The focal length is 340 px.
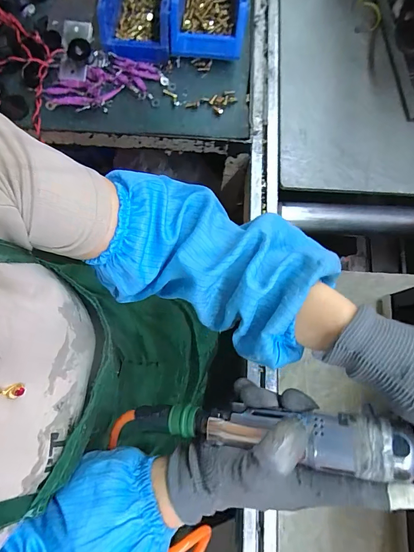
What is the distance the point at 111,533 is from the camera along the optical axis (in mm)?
261

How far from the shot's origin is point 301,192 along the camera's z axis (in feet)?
1.744

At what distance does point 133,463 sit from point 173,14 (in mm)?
572

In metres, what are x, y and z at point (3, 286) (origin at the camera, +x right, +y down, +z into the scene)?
(-0.131, 0.006, 0.213)

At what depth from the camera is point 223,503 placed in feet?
0.877

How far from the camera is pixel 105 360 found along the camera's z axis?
274 millimetres

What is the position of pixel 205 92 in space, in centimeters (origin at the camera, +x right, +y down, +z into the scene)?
(-0.4, -28.8, 52.8)

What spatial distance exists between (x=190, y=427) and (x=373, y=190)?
0.437m

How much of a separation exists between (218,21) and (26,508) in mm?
641

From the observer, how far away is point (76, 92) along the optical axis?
0.505 metres

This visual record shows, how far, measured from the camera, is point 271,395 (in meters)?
0.288

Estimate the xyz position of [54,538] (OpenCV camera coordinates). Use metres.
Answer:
(-0.125, 0.213, 0.275)

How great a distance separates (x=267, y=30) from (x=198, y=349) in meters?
0.576

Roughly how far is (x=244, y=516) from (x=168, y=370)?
0.200 meters

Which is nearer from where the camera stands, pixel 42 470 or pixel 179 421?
pixel 42 470

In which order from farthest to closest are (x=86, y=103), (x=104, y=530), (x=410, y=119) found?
(x=410, y=119) > (x=86, y=103) > (x=104, y=530)

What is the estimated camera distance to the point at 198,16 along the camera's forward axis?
528 mm

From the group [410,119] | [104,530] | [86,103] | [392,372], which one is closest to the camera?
[392,372]

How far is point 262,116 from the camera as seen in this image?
54.2 cm

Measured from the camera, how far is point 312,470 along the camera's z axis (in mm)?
260

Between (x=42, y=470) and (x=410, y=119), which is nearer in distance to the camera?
(x=42, y=470)

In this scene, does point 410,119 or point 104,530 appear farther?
point 410,119

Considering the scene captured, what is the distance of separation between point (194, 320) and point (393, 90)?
49.5cm
